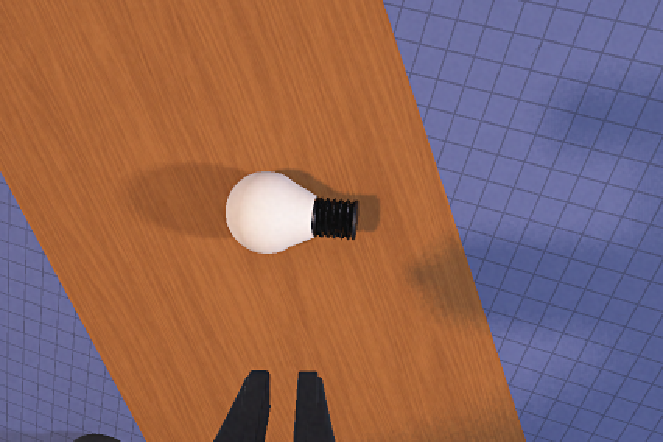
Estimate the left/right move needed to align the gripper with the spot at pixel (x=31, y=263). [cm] Left: 22.5 centimetres.
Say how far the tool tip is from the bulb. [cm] 12.3 centimetres.
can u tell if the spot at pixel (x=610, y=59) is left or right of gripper Right.
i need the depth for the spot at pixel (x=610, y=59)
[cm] 23.2 centimetres.
